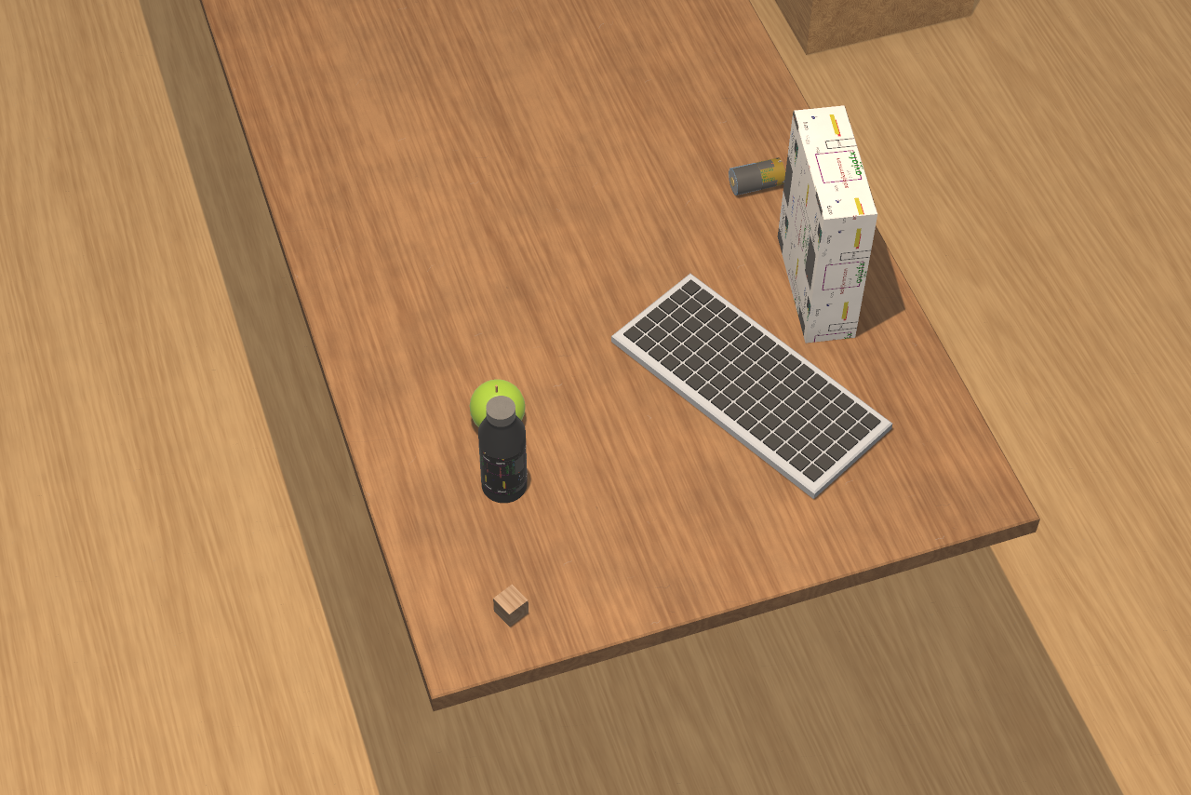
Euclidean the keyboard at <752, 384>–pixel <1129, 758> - 3 ft
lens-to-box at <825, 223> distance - 7 ft
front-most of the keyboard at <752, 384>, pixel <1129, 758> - the keyboard at <752, 384>
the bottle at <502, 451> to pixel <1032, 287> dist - 5 ft
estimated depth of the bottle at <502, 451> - 7 ft
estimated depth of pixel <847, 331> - 7 ft
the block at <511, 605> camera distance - 7 ft
